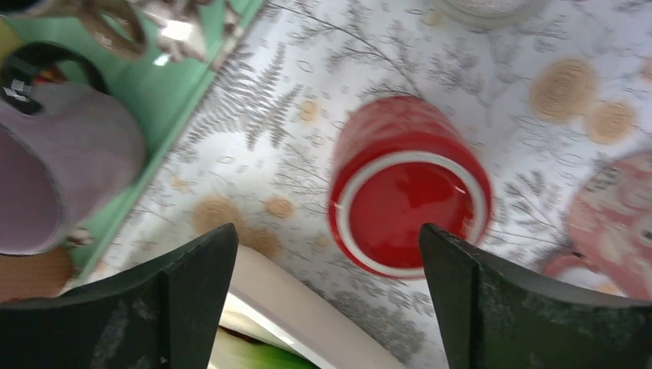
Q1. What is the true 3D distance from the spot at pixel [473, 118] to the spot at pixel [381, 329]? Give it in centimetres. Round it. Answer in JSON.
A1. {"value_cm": 20}

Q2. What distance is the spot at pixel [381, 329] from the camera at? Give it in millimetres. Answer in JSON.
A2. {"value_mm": 310}

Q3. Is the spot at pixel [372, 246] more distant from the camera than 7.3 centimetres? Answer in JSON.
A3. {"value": true}

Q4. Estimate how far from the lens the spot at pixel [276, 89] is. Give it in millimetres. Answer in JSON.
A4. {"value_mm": 226}

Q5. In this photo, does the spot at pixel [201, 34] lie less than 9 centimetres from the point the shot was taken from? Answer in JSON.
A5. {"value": false}

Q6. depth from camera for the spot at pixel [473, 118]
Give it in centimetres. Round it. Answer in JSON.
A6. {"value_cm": 22}

